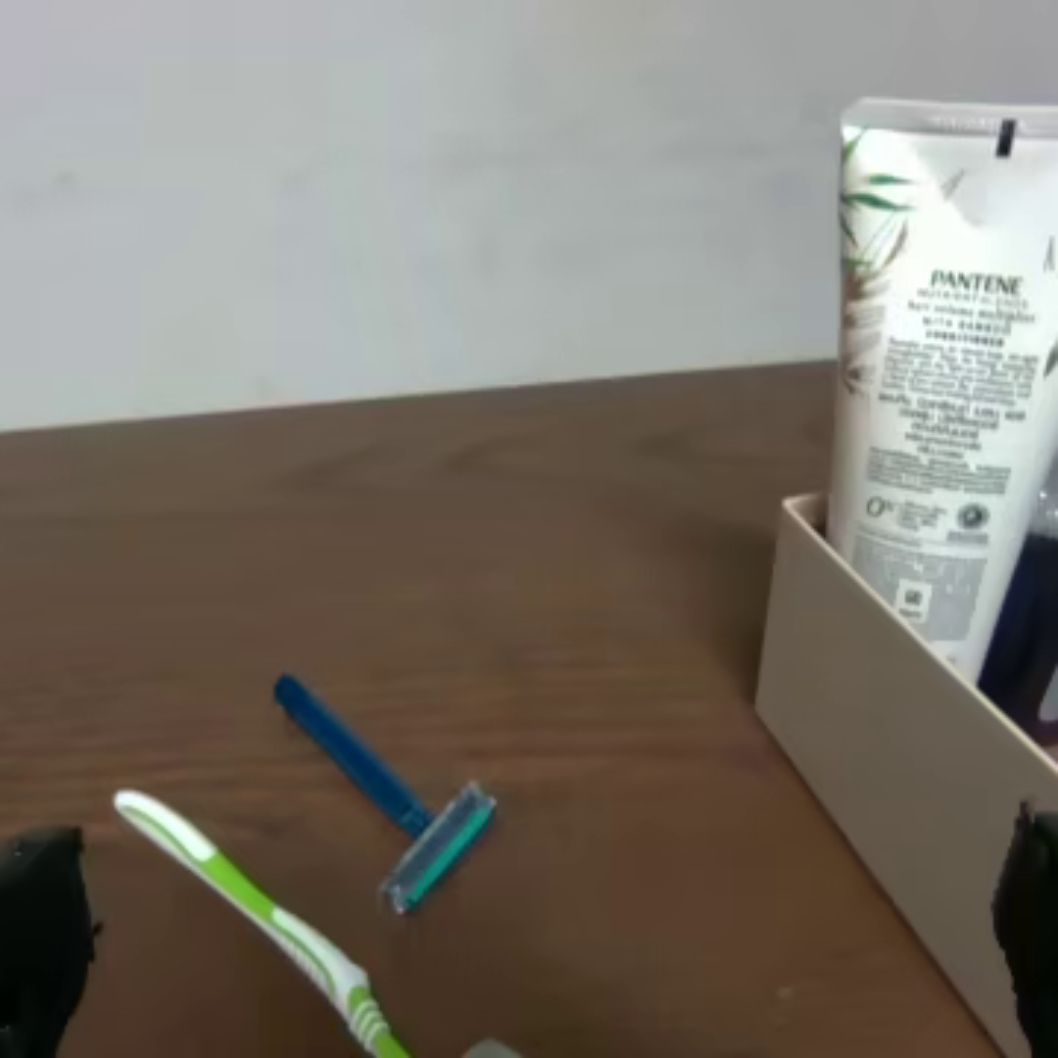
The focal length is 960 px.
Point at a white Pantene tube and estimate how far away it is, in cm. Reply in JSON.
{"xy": [959, 386], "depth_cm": 24.7}
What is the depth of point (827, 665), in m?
0.297
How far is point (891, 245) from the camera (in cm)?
24.4
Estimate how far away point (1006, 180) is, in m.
0.228
